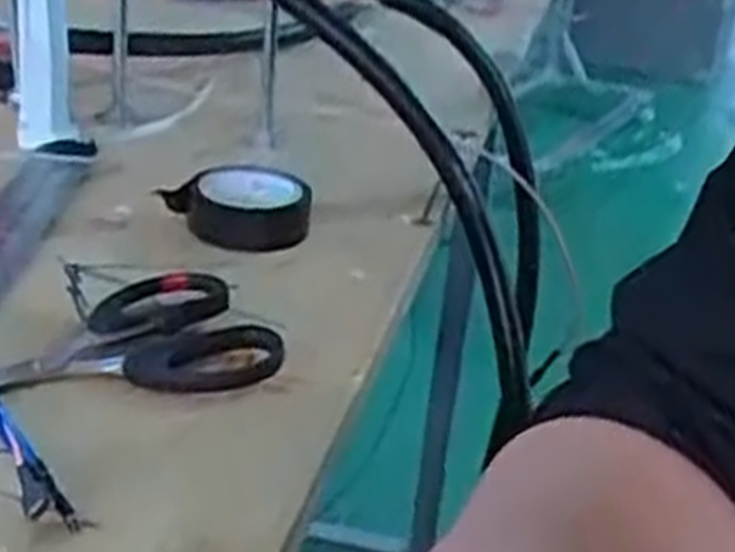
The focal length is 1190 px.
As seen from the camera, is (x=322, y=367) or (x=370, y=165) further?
(x=370, y=165)

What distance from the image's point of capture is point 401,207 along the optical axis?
1.828ft

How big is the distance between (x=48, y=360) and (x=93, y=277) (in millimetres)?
72

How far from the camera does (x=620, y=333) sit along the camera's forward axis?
0.360 m

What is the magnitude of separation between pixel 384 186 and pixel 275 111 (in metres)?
0.090

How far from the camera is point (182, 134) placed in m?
0.618

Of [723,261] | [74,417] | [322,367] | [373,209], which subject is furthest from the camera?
[373,209]

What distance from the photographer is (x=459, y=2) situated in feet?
3.243

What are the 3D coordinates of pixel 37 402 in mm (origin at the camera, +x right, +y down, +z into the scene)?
(-103, 39, 370)

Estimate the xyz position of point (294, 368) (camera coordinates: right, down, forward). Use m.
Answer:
(-0.025, 0.032, 0.405)

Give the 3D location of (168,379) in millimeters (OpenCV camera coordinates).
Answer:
(-65, 34, 389)

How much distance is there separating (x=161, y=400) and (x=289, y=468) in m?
0.054

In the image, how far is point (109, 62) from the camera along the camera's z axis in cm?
66.5

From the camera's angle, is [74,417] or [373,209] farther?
[373,209]

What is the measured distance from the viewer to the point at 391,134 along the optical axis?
2.085 ft

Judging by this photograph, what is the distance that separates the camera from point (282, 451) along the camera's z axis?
360 mm

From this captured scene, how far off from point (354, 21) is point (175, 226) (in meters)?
0.369

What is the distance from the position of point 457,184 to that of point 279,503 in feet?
0.880

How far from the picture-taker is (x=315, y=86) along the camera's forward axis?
663 millimetres

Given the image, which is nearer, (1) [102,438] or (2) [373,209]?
(1) [102,438]

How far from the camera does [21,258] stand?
45.9 cm

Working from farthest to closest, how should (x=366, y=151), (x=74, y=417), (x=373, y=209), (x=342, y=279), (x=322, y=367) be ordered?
(x=366, y=151), (x=373, y=209), (x=342, y=279), (x=322, y=367), (x=74, y=417)

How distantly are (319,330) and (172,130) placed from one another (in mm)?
228
